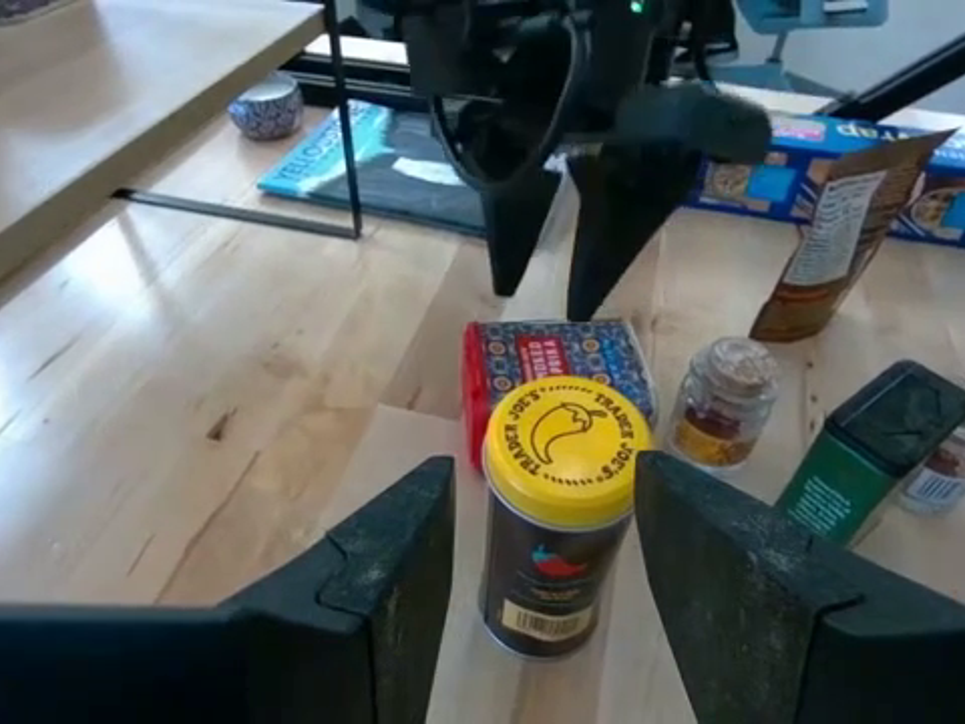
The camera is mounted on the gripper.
<question>What's the grasp width for the yellow-lidded jar seen at <565, 441>?</question>
<answer>4.0 cm</answer>
